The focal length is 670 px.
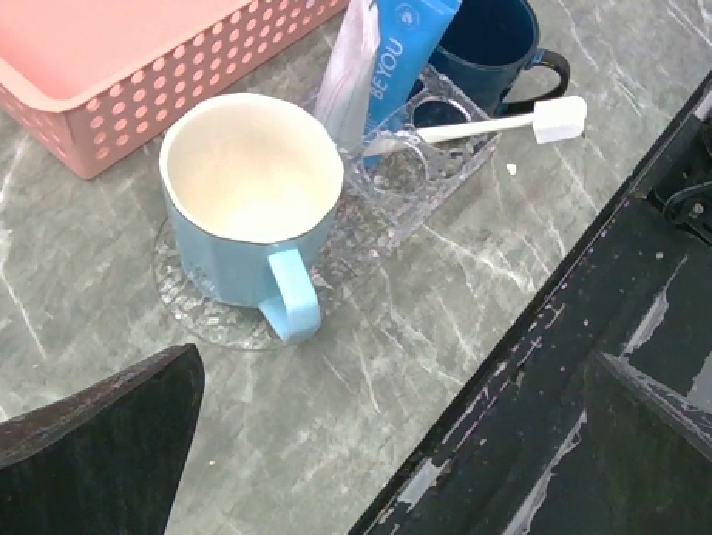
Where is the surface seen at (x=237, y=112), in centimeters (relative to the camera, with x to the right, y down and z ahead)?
(-5.7, -7.6, 33.6)

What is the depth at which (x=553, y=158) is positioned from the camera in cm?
51.0

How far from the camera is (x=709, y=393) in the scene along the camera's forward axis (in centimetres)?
44.1

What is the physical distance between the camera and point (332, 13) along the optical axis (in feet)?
1.69

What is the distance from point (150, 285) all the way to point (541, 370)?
9.81 inches

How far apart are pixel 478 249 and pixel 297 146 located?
6.69 inches

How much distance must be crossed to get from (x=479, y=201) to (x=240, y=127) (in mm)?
202

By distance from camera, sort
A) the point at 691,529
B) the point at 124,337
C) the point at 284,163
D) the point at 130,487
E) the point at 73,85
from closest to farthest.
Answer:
the point at 691,529
the point at 130,487
the point at 284,163
the point at 124,337
the point at 73,85

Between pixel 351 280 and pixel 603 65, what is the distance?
31.9cm

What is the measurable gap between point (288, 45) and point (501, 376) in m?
0.28

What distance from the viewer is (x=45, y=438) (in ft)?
0.31

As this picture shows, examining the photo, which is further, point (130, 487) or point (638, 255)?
point (638, 255)

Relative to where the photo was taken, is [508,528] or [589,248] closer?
[508,528]

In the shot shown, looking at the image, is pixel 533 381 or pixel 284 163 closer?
pixel 284 163

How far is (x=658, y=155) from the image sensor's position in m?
0.54

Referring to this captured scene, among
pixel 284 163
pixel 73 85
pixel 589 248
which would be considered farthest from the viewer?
pixel 589 248

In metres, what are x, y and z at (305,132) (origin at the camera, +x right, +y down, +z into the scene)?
(-0.024, -0.067, 0.337)

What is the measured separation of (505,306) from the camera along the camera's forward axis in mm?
444

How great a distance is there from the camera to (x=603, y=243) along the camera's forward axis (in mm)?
482

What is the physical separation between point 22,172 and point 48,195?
0.073 feet

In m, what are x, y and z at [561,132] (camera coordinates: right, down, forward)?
(0.112, -0.073, 0.354)

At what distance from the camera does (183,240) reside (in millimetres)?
326

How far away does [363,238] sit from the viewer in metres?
0.44
